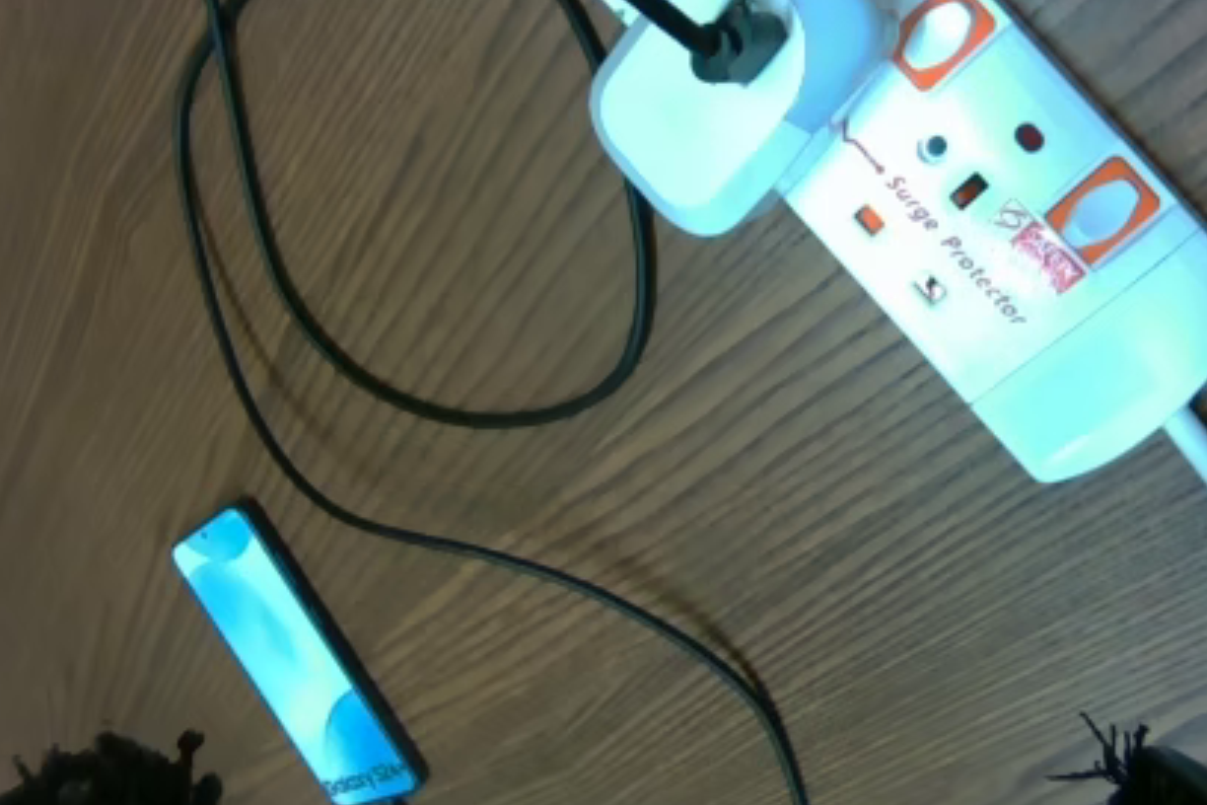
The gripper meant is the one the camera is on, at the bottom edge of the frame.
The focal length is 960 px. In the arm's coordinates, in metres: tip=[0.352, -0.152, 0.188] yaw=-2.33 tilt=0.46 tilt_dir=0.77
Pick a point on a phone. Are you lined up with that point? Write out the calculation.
Phone: at (258, 599)
Where the gripper would land: (966, 337)
Error right in the picture ≈ -0.304 m
Error up in the picture ≈ -0.177 m
Picture right, in the arm's axes = (cos(yaw), sin(yaw)) = (cos(-2.33), sin(-2.33)) = (-0.688, -0.725)
Picture up, in the arm's axes = (-sin(yaw), cos(yaw)) = (0.725, -0.688)
Move = error right × picture right + error up × picture up = -0.304 × (-0.688, -0.725) + (-0.177) × (0.725, -0.688) = (0.081, 0.342) m
Goal = tip + move = (0.352, -0.152) + (0.081, 0.342) = (0.433, 0.190) m
Distance to move = √(0.081² + 0.342²) = 0.351 m
Lined up (within 0.02 m)? 0.351 ≥ 0.02, so no
